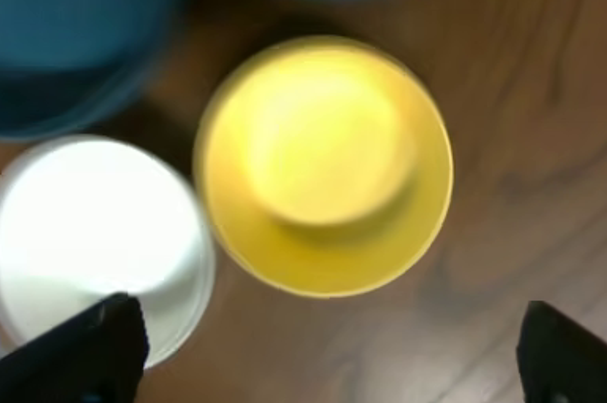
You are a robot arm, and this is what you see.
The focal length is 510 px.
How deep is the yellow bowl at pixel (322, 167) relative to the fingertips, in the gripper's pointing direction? 18.6 centimetres
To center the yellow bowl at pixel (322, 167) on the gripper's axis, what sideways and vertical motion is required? left: 0.3 centimetres, down: 5.5 centimetres
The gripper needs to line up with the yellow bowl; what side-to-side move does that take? left: 0.3 centimetres
